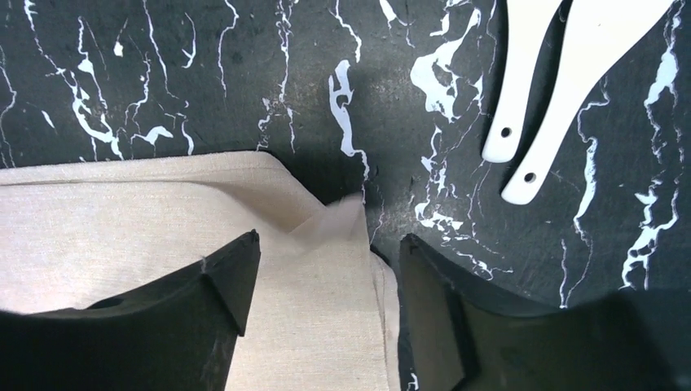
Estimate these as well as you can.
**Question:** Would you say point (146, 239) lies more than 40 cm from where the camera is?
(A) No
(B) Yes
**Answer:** (A)

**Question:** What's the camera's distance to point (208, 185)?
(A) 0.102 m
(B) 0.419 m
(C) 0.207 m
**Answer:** (C)

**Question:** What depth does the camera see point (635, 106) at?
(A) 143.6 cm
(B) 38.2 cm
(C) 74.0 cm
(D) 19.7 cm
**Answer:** (D)

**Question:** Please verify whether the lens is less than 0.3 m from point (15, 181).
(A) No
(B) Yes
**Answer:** (B)

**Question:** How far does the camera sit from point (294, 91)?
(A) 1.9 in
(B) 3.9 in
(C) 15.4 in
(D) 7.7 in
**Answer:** (D)

